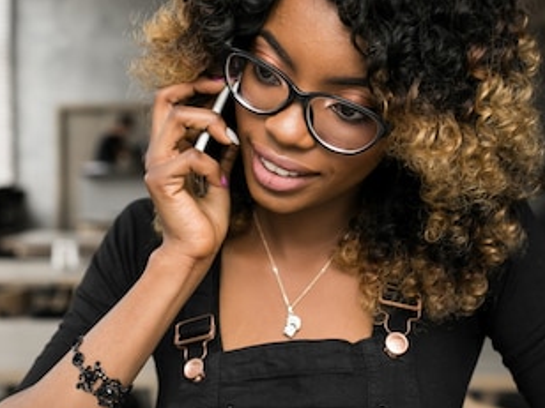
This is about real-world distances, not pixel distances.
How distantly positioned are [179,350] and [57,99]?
12.5m

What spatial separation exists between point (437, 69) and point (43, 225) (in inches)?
503

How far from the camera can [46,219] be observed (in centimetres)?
1350

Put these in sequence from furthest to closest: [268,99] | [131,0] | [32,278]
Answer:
1. [131,0]
2. [32,278]
3. [268,99]

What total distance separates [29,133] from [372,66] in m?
12.8

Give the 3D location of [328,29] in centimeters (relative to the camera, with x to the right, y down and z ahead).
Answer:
(6, -20, 115)

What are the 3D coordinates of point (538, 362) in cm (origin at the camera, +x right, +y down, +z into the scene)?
(33, 20, 125)

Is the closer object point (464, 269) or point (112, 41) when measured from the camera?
point (464, 269)

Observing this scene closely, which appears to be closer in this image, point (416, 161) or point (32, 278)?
point (416, 161)

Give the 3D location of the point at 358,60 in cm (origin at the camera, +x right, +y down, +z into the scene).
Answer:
(10, -16, 115)

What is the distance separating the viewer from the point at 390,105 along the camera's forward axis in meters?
1.15

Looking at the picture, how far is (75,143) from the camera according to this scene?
13501 mm

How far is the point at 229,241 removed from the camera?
4.58 feet

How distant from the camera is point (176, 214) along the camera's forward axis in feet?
3.84

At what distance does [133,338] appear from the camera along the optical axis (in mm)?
1124

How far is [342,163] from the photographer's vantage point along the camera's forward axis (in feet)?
3.86

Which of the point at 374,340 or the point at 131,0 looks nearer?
the point at 374,340

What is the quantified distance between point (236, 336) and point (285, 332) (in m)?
0.06

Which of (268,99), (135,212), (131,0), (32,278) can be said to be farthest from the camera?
(131,0)

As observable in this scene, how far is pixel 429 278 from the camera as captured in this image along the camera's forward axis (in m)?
1.28

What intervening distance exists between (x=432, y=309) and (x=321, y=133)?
29 cm

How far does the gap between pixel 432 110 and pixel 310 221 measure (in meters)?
0.26

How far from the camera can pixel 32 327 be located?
127 inches
